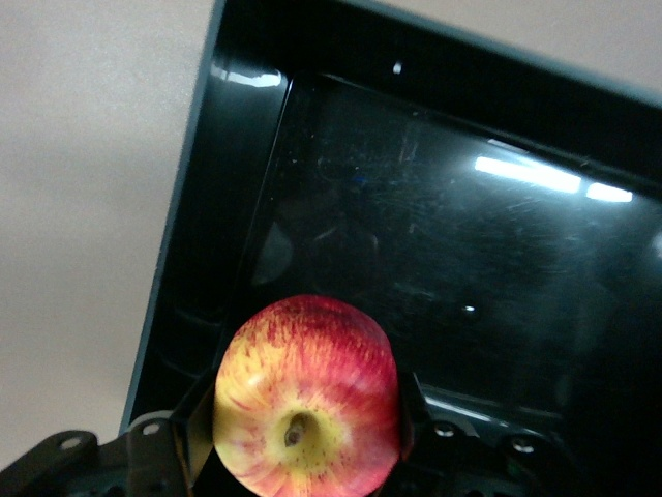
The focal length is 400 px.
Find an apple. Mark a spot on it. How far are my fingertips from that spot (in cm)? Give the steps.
Where the fingertips would meet: pixel (309, 404), depth: about 16.4 cm
Apple: pixel (305, 384), depth: about 12.7 cm
Ahead = object depth - fingertip depth = 12.7 - 16.4 = -3.7 cm
Right of the fingertips: about 0.1 cm
Down from the fingertips: about -2.0 cm
Straight-line distance = sqrt(ahead^2 + right^2 + down^2) = sqrt((-3.7)^2 + 0.1^2 + (-2.0)^2) = 4.2 cm
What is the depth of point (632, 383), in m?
0.254
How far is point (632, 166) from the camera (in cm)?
21.4
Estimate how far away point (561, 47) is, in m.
0.221
